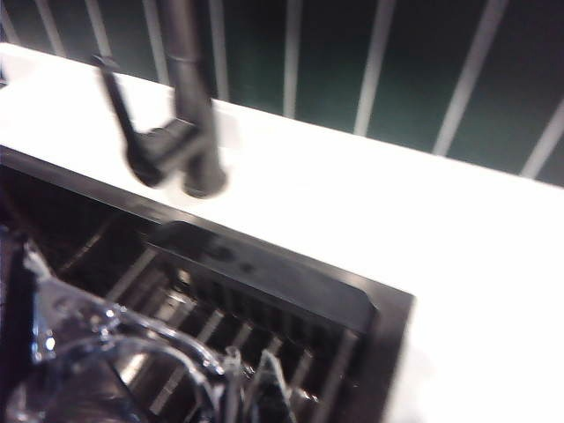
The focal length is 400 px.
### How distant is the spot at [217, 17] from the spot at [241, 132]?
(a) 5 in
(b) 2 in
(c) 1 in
a

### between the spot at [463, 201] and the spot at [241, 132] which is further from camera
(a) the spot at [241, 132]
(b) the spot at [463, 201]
a

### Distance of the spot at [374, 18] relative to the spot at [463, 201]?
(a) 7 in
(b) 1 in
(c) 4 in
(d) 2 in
a

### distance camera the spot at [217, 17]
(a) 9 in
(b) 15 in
b

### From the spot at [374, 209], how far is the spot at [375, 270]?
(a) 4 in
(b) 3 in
b

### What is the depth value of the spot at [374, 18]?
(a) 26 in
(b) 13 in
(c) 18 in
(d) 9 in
b

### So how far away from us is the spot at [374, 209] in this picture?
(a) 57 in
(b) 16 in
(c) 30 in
b

